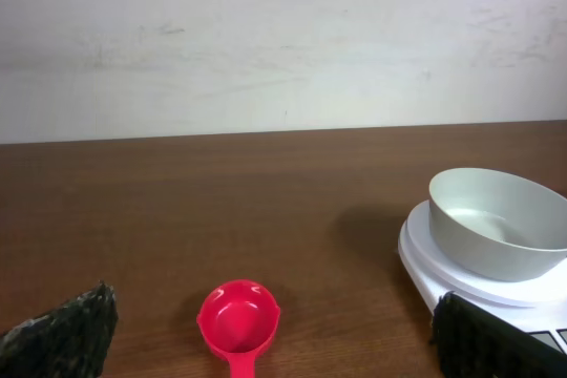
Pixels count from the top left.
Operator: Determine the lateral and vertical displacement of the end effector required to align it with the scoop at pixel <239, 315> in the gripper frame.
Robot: Left 3.2 centimeters and down 13.8 centimeters
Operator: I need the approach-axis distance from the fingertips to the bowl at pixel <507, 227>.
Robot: Around 20.6 centimeters
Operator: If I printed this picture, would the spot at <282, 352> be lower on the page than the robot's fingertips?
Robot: Yes
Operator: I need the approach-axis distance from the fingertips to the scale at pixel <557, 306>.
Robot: Around 13.3 centimeters
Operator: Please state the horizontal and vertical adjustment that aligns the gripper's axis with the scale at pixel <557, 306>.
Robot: Right 22.3 centimeters and down 13.2 centimeters
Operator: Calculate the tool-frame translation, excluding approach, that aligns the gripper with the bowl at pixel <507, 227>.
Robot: Right 21.8 centimeters and down 10.3 centimeters
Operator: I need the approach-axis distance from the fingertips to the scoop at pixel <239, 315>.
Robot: Around 13.0 centimeters
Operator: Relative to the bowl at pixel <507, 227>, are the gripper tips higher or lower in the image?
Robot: Lower
